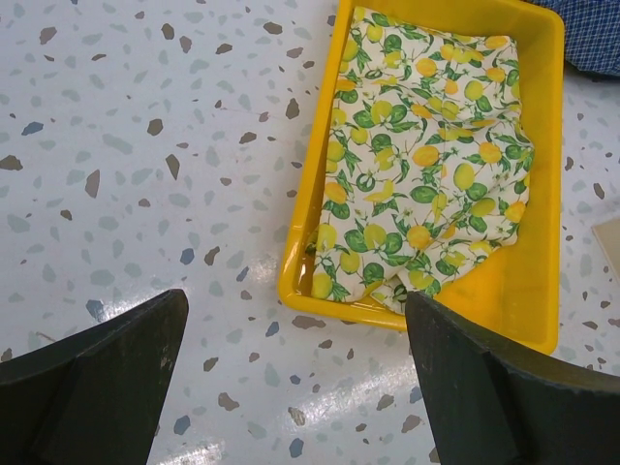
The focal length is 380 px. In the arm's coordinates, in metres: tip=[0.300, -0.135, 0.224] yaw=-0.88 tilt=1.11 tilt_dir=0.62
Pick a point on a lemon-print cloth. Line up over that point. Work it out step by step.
Lemon-print cloth: at (431, 154)
Going straight down, the gripper lands at: (272, 320)
Offset right in the image ≈ 0.140 m
Offset up in the image ≈ 0.149 m
Image right, in the arm's axes = (cos(yaw), sin(yaw)) = (cos(-0.88), sin(-0.88)) = (0.637, -0.771)
Image up, in the arm's axes = (-sin(yaw), cos(yaw)) = (0.771, 0.637)
Move = offset right × image right + offset up × image up = 0.140 × (0.637, -0.771) + 0.149 × (0.771, 0.637) = (0.204, -0.013) m
Target = tip + move = (0.300, -0.135) + (0.204, -0.013) = (0.504, -0.148) m
Distance to move = √(0.204² + (-0.013)²) = 0.204 m
Lined up to begin with (within 0.02 m)? 0.204 ≥ 0.02, so no
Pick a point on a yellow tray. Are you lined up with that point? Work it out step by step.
Yellow tray: at (509, 294)
Going straight down, the gripper lands at: (272, 320)
Offset right in the image ≈ 0.235 m
Offset up in the image ≈ 0.025 m
Image right, in the arm's axes = (cos(yaw), sin(yaw)) = (cos(-0.88), sin(-0.88)) = (0.637, -0.771)
Image up, in the arm's axes = (-sin(yaw), cos(yaw)) = (0.771, 0.637)
Move = offset right × image right + offset up × image up = 0.235 × (0.637, -0.771) + 0.025 × (0.771, 0.637) = (0.169, -0.165) m
Target = tip + move = (0.300, -0.135) + (0.169, -0.165) = (0.469, -0.300) m
Distance to move = √(0.169² + (-0.165)²) = 0.236 m
Lined up (within 0.02 m)? 0.236 ≥ 0.02, so no
